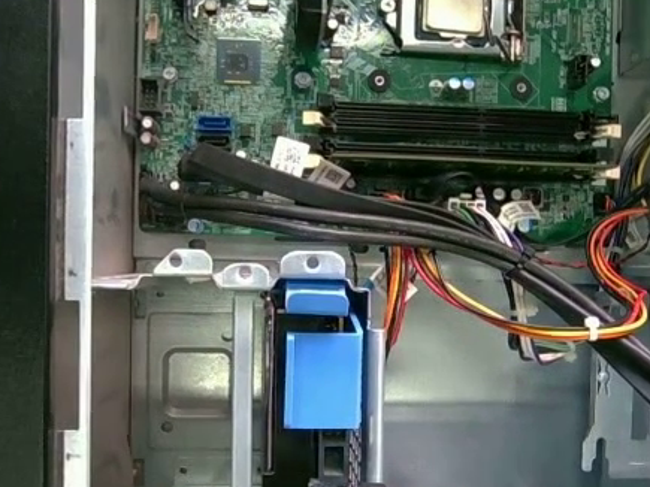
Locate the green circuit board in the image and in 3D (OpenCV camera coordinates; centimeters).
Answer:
[357,42], at (1.7, -10.3, 30.8)

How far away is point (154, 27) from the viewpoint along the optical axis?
29.9cm

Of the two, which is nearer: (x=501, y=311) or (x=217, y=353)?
(x=217, y=353)

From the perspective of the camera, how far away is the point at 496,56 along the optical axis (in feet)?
1.025

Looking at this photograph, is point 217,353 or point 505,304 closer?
point 217,353

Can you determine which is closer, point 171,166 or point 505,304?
point 171,166

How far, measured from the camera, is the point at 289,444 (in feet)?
0.528

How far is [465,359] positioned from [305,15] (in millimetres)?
195

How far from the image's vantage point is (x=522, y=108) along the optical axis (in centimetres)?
31.0

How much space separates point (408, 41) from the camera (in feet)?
1.005

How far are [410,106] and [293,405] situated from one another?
0.622 ft

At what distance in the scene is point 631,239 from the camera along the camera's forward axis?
31.2 cm

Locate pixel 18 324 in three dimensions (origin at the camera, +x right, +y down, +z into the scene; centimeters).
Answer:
(-7.1, 1.9, 13.5)

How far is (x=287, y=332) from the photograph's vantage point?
16.2 centimetres

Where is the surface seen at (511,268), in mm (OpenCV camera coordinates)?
(78, 11, 249)

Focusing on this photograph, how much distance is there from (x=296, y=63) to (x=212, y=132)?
5.6 centimetres

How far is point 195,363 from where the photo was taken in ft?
1.005

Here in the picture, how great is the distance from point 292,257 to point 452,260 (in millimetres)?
181
